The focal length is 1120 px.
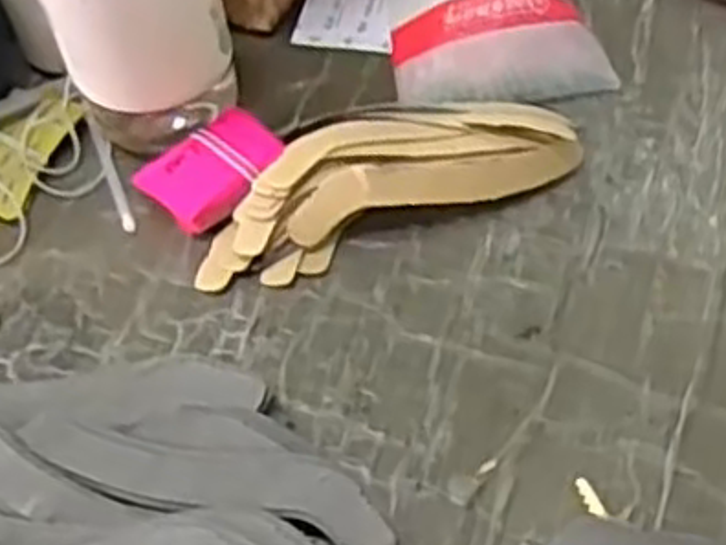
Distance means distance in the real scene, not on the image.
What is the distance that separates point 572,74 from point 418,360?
0.652ft

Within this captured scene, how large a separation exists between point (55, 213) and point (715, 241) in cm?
32.8

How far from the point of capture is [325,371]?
50.8 centimetres

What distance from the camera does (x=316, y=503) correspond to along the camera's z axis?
0.446 meters

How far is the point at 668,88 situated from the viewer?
611mm

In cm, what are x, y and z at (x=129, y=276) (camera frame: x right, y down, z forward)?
(-11.2, 0.3, 55.6)

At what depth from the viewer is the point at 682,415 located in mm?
475

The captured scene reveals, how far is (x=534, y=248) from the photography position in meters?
0.544

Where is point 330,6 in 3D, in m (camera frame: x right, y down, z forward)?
(-0.017, -0.151, 0.675)

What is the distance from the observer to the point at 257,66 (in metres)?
0.645

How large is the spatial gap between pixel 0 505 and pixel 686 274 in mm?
322

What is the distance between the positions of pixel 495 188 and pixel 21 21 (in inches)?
11.07

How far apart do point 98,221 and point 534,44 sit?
245 mm

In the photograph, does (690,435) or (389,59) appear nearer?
(690,435)

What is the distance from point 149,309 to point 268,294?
0.057 metres

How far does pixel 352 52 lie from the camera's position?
2.127ft

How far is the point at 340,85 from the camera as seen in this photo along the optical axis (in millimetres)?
629

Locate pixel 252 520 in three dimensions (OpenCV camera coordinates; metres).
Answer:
(-0.044, 0.099, 0.443)

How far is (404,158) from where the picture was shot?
0.559 m
